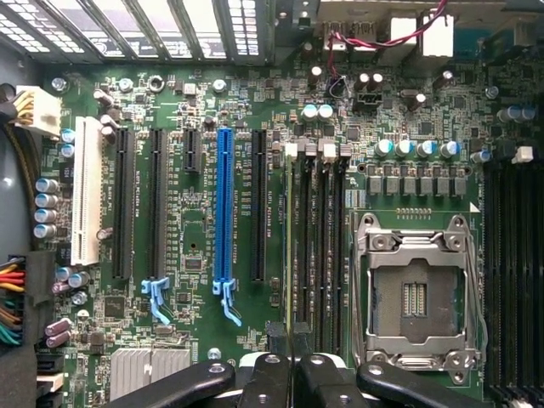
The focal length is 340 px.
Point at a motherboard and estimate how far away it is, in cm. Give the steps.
Location: (227, 204)
Opposite edges: (37, 234), (483, 226)
Span in pixels = sqrt((483 - 37)^2 + (234 - 226)^2) = 446 px
True span ≈ 27.1 cm
Distance from the camera = focal length * true span / span in pixels = 340 * 27.1 / 446 = 20.7 cm
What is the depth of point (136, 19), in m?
0.16
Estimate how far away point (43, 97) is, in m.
0.19
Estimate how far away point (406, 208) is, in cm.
20.7
